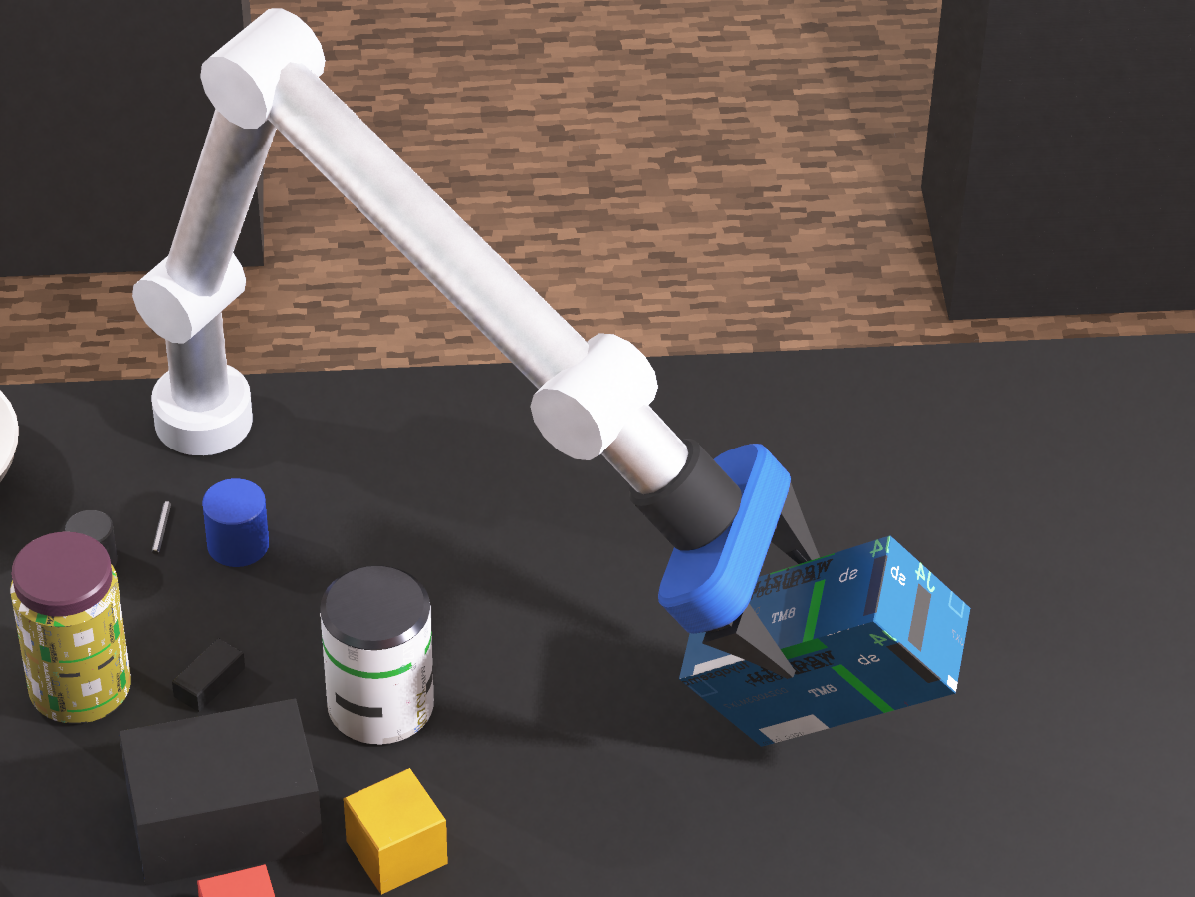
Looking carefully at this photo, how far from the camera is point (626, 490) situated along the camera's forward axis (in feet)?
7.95

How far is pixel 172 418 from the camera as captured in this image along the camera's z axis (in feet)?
7.95

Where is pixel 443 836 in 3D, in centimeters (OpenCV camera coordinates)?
(-10.2, 25.6, 216.5)

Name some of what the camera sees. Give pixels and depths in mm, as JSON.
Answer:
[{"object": "box", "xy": [838, 644], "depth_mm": 2109}]

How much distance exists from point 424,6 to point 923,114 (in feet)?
2.08

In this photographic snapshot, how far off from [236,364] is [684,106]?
0.67 metres

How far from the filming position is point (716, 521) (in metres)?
2.09

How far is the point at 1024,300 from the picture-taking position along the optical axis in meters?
3.67

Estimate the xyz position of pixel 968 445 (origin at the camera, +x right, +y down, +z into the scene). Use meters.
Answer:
(0.278, -0.003, 2.461)

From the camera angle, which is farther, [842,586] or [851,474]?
[851,474]

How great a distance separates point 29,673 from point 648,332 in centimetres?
152.0

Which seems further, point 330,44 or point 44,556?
point 330,44

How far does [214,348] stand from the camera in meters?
2.39

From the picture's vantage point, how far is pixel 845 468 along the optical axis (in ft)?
8.01

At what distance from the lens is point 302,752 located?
2168 millimetres

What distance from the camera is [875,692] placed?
2.15 meters

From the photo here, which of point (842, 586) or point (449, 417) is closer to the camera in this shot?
point (842, 586)

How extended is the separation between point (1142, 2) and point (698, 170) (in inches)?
26.38
